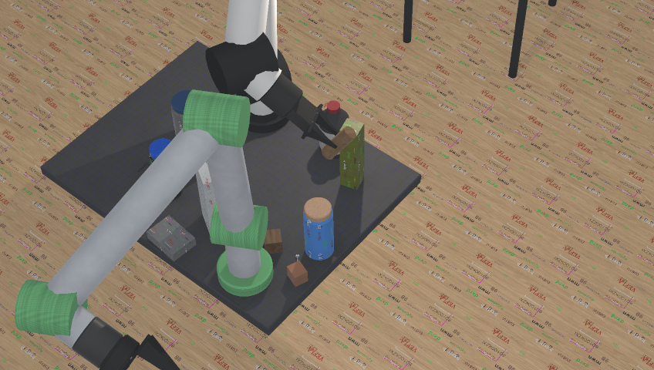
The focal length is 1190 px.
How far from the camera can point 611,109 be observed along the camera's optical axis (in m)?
3.809

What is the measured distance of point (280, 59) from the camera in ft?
8.926

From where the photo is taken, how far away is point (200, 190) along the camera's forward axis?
256.0 centimetres

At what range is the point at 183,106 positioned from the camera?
8.807ft

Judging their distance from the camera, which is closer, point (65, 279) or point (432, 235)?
point (65, 279)

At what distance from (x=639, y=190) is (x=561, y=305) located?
0.503m

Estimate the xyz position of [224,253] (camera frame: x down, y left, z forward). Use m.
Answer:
(0.146, 0.219, 2.552)

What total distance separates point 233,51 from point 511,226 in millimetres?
1456

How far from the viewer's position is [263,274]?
2515mm

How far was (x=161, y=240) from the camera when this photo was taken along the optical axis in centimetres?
258.6

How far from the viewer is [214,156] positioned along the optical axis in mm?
2151

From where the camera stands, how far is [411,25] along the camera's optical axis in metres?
3.965

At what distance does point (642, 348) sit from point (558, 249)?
385mm

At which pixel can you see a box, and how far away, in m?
(352, 156), 2.612 m

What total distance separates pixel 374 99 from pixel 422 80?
0.589 ft

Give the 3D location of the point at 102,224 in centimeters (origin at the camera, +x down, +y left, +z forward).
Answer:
(6.9, 39.2, 208.0)

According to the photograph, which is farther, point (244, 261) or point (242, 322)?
point (242, 322)

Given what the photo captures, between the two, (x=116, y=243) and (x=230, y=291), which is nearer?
(x=116, y=243)

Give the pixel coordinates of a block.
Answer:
(297, 273)
